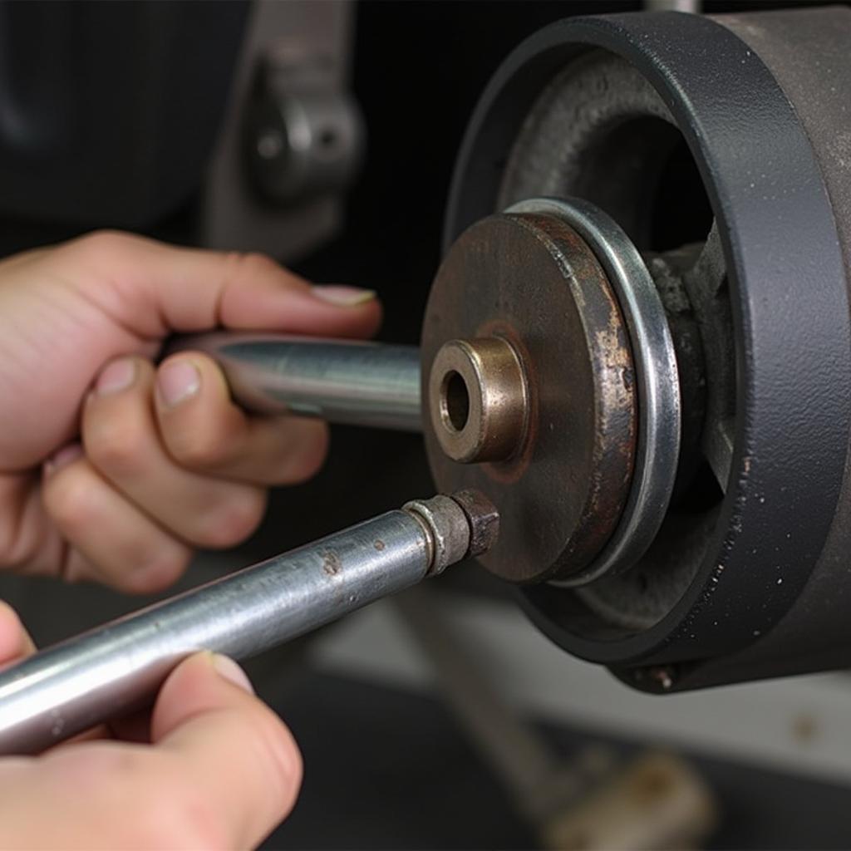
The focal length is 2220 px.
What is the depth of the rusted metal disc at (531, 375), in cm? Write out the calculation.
Endpoints: (528, 215), (528, 582)
Real size ≈ 7.9 cm
Size in pixels = 582 - 215 = 367 px
Distance = focal length · real size / size in pixels = 2220 · 7.9 / 367 = 47.8 cm
